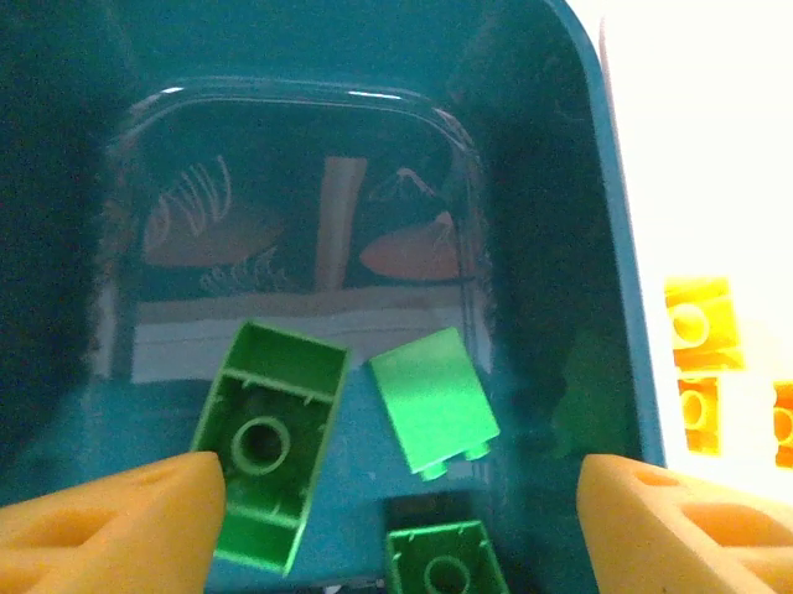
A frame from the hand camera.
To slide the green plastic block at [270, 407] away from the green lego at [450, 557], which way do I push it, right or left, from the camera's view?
left

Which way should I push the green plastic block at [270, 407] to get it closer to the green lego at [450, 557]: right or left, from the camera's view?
right

